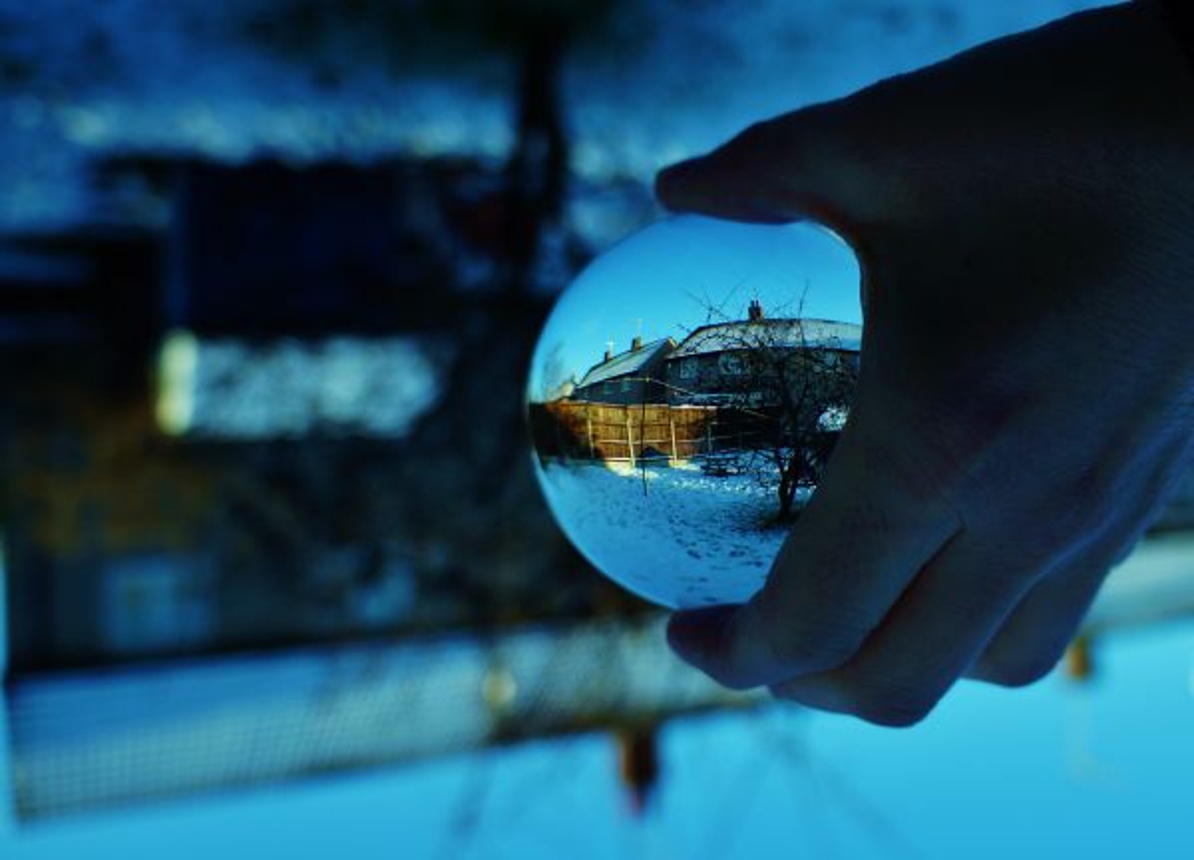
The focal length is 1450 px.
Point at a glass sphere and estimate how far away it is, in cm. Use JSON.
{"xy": [695, 399], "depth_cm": 29.1}
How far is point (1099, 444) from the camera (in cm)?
26.0
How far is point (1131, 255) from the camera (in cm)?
24.9
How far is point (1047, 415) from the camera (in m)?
0.255
